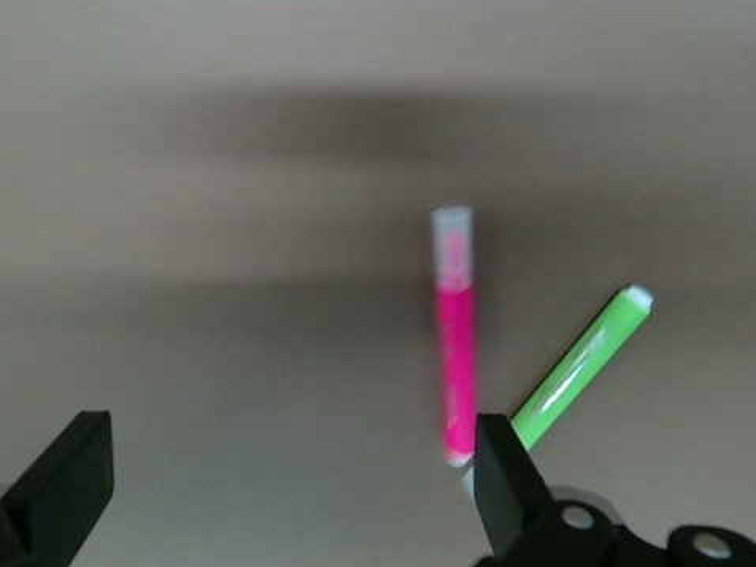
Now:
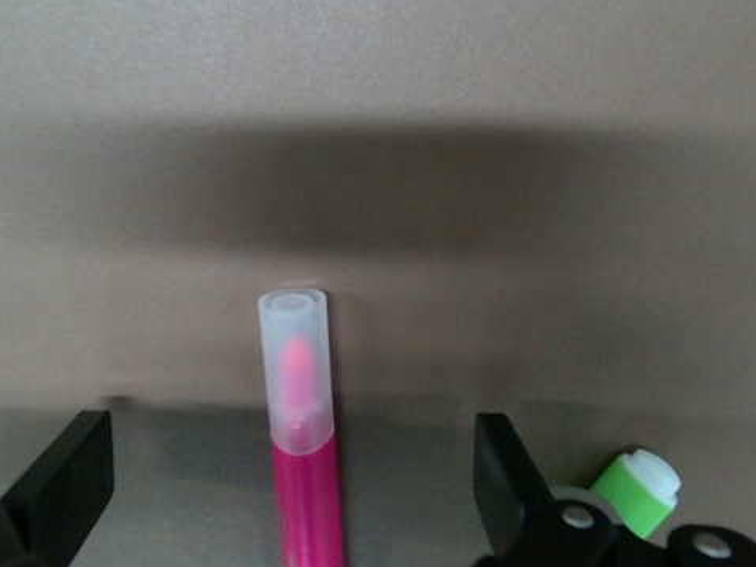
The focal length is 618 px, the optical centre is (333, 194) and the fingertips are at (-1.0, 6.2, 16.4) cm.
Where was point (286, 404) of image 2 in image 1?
[450, 265]
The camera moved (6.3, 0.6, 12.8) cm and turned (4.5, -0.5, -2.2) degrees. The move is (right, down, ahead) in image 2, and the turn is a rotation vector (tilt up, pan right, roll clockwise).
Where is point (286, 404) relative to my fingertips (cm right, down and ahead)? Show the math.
Same point in image 1: (450, 265)
Lens distortion: small
Corrected for the turn = (450, 265) rotated by (-4.5, 0.5, 2.2) degrees = (453, 320)
Parallax in x = 453 - 286 = 167 px
Pixels from centre = 453 - 333 = 120 px
Depth = (focal length × move right - pixels from centre × move ahead) / parallax = (618 × 6.3 - 120 × 12.8) / 167 = (3893.4 - 1536) / 167 = 2357.4 / 167 = 14.1 cm
Right of the camera = (x - centre x) × depth / focal length = (286 - 333) × 14.1 / 618 = -1.1 cm
Down from the camera = (y - centre y) × depth / focal length = (404 - 194) × 14.1 / 618 = 4.8 cm
From the fingertips = (right, down, depth) - fingertips = (-1.1, 4.8, 14.1) - (-1.0, 6.2, 16.4) = (-0.1, -1.4, -2.3) cm
Between the fingers? maybe
